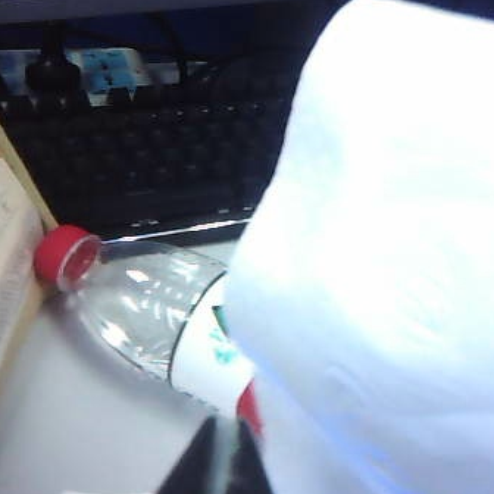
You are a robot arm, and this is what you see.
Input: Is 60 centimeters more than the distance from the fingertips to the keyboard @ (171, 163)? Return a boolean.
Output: true
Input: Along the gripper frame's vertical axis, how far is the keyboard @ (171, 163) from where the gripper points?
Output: down 13.4 centimeters
